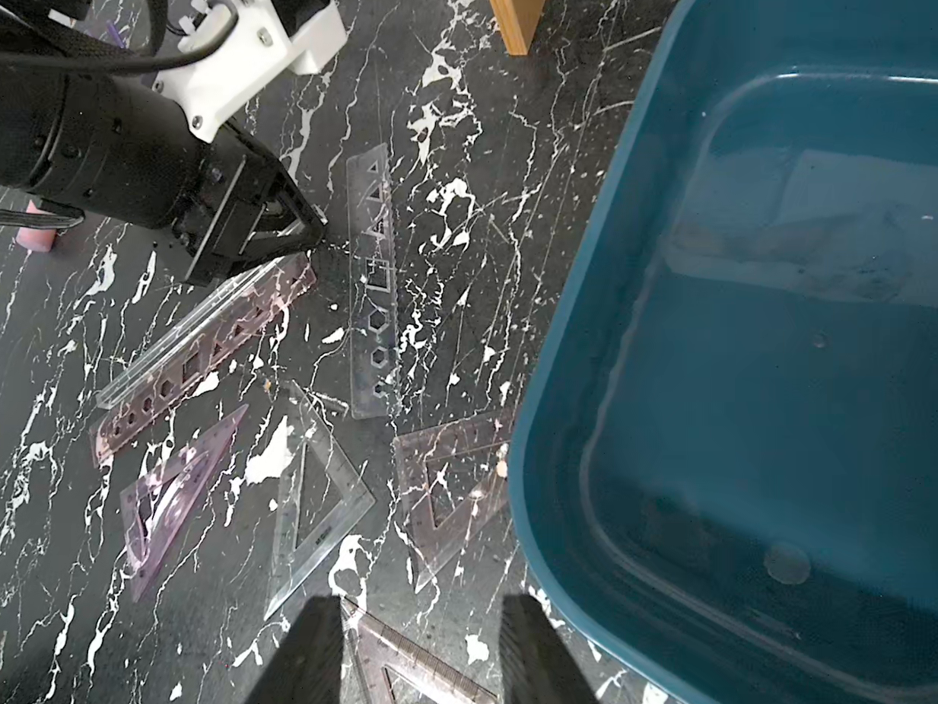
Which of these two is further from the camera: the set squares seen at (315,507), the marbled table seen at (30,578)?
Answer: The marbled table.
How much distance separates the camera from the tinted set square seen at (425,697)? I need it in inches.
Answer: 9.1 in.
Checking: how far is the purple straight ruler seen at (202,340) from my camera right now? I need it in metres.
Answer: 0.353 m.
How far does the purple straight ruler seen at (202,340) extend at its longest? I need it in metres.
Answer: 0.202 m.
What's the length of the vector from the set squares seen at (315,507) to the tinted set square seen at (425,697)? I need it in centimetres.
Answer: 10.1 cm.
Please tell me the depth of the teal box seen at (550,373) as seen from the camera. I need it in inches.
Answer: 7.0 in.
